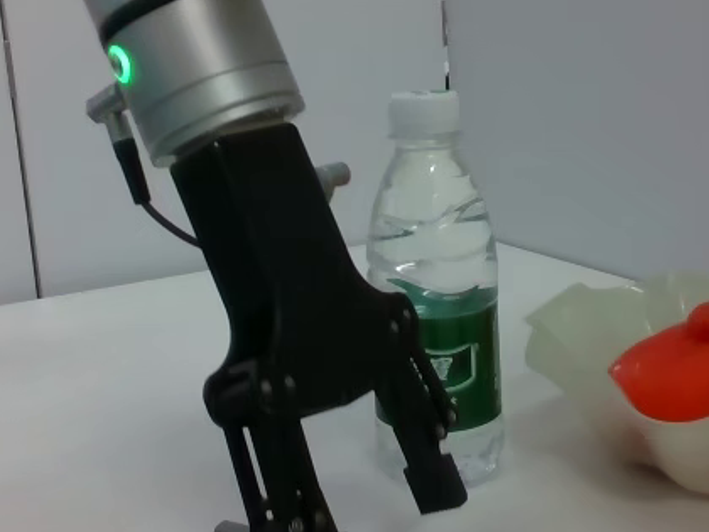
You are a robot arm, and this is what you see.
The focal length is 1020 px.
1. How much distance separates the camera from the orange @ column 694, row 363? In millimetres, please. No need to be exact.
460 mm.
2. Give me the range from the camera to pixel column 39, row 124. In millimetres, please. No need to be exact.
864 mm.
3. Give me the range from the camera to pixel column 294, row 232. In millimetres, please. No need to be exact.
335 mm.
